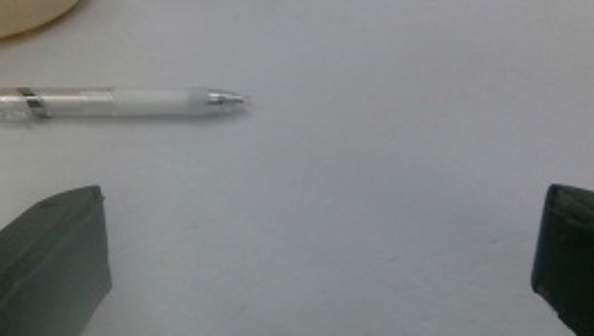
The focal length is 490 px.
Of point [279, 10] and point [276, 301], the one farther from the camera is point [279, 10].
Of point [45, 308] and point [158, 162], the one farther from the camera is point [158, 162].
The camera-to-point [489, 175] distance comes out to 168 millimeters.
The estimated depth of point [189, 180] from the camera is 171 millimeters.
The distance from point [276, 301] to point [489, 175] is 85 millimeters.
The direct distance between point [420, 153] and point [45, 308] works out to 136 millimeters.
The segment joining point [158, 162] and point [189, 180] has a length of 16 millimeters.
